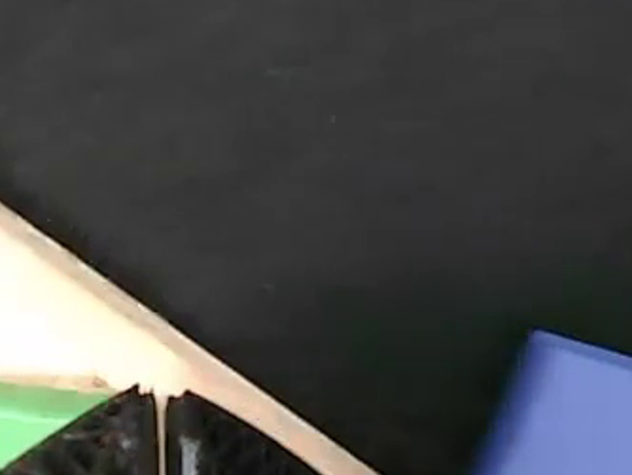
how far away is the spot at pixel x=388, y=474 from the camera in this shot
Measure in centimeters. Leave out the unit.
14.9
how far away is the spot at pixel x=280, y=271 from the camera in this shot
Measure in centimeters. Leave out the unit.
13.7
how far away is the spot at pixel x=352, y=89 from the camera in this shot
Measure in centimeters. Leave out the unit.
13.0
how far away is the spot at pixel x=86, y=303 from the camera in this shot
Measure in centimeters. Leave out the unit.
13.4
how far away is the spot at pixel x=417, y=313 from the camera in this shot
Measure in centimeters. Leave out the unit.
14.1
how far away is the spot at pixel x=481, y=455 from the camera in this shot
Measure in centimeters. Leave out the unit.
14.8
